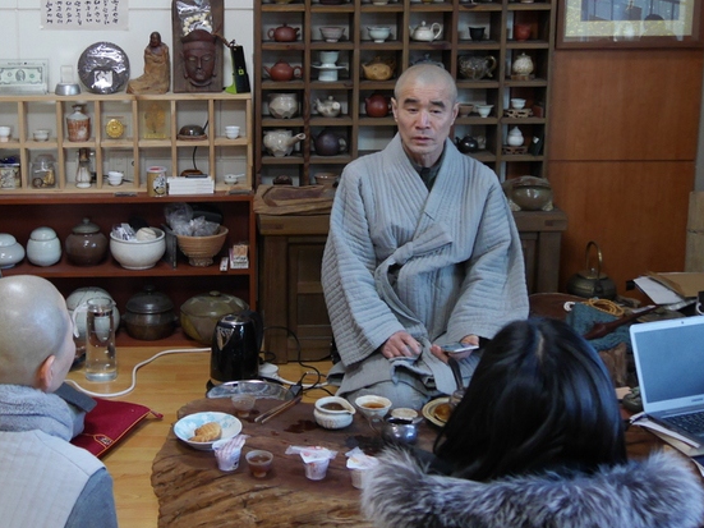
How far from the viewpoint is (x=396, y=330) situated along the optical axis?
10.8 ft

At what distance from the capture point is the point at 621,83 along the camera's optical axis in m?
4.61

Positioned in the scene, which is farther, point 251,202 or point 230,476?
point 251,202

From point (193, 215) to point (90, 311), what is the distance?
66 centimetres

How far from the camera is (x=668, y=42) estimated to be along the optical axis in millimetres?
4560

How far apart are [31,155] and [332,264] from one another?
1706 millimetres

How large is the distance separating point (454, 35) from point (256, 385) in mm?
1930

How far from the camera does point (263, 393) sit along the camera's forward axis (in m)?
3.23

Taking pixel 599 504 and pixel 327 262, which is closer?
pixel 599 504

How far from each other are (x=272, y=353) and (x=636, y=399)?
5.11 feet

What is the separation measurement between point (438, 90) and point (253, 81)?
4.56ft

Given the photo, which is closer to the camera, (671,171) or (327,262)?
(327,262)

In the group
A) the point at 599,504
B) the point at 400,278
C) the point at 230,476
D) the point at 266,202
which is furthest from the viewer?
the point at 266,202

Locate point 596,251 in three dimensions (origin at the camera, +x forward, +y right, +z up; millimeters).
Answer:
(4717, 1094, 63)

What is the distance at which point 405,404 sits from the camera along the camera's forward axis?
3.18 meters

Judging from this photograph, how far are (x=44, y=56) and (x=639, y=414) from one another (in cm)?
283

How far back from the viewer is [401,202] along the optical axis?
342cm

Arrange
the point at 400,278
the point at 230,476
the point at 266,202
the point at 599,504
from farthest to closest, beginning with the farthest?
the point at 266,202
the point at 400,278
the point at 230,476
the point at 599,504

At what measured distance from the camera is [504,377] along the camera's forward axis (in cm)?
144

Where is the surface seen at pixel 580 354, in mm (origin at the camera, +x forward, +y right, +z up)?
(1472, 318, -125)

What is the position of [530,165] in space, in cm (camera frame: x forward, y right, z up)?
(466, 80, 45)

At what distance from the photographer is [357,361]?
10.9 ft

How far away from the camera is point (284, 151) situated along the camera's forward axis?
4438mm
